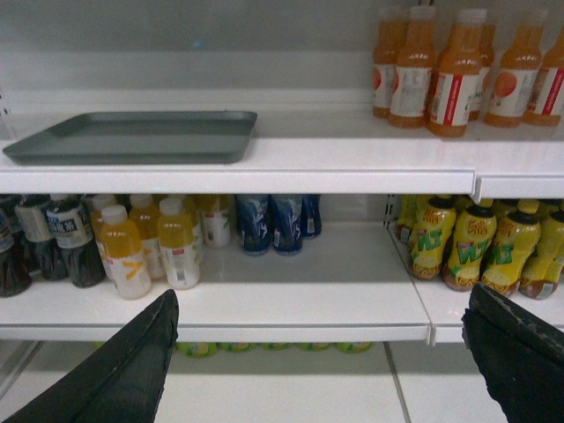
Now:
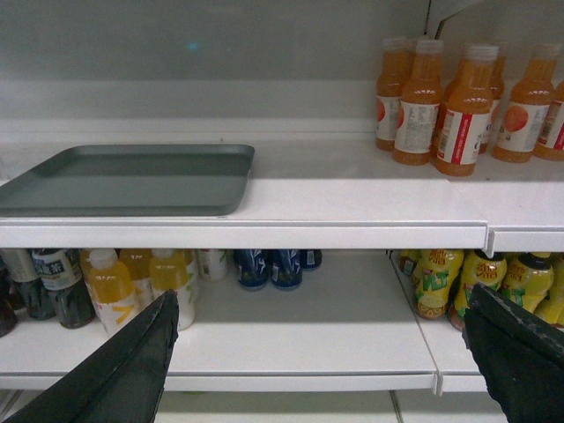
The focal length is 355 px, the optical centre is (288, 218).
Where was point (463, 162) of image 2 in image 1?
[454, 123]
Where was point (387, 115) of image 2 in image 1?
[383, 83]
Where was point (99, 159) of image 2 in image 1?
[109, 124]
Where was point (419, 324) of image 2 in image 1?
[414, 284]
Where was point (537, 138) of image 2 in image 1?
[526, 104]
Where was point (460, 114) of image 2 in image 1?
[451, 75]
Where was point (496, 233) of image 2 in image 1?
[483, 179]
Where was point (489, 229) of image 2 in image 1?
[476, 176]
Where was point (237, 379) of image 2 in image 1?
[241, 330]
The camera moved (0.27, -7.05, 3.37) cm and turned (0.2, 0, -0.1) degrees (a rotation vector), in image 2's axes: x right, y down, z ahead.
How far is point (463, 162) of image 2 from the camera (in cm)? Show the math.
In image 1: (454, 123)
Lens distortion: small
With the camera's turn undone = (454, 123) rotated by (-0.2, 0, 0.1) degrees = (454, 125)
Shift in y = 125 - 162 = -37 px
Pixels from centre = 125 - 218 = -93 px
Depth = (focal length · move down - pixels from centre · move ahead) / shift = (355 · (-7.05) - (-93) · 3.37) / (-37) = (-2502.75 - (-313.41)) / (-37) = -2189.34 / (-37) = 59.2 cm
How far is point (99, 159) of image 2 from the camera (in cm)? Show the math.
In image 1: (109, 124)
Lens distortion: small
With the camera's turn undone = (109, 124) rotated by (-0.2, 0, 0.1) degrees = (109, 125)
Shift in y = 125 - 159 = -34 px
Pixels from centre = 125 - 218 = -93 px
Depth = (focal length · move down - pixels from centre · move ahead) / shift = (355 · (-7.05) - (-93) · 3.37) / (-34) = (-2502.75 - (-313.41)) / (-34) = -2189.34 / (-34) = 64.4 cm
